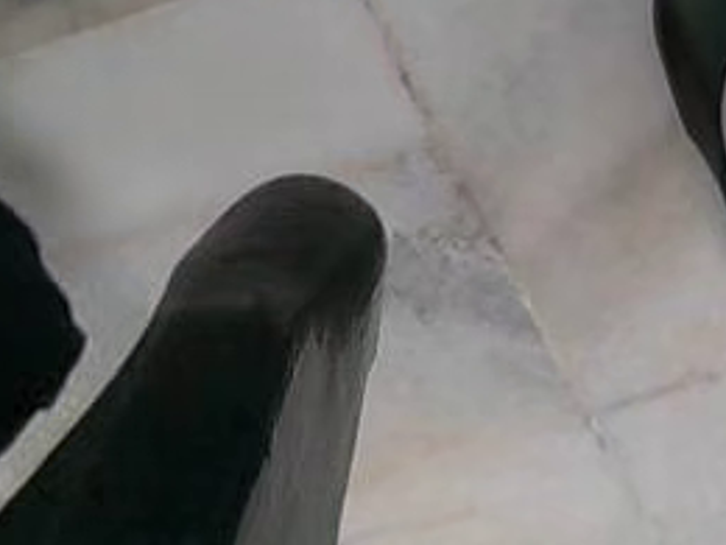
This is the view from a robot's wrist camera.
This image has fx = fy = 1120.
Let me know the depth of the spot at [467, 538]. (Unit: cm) 66.6
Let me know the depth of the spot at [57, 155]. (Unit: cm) 64.4
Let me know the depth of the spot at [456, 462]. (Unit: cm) 65.2
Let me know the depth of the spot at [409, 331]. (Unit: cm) 63.4
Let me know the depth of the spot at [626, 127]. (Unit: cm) 57.6
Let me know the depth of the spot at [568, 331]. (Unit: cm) 61.6
